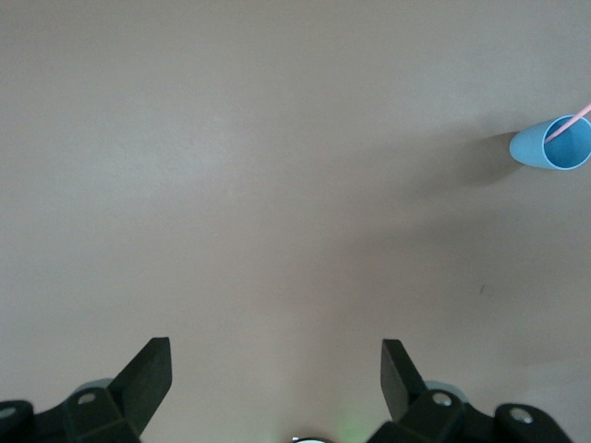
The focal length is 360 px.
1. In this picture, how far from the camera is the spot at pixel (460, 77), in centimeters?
59.6 centimeters
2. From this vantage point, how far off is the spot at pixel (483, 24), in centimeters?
58.1 centimeters
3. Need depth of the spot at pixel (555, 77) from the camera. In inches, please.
23.5 inches
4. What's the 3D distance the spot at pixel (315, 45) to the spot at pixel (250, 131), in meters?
0.176 meters
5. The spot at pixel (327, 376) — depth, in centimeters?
69.0 centimeters
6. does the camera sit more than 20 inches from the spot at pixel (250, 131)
yep
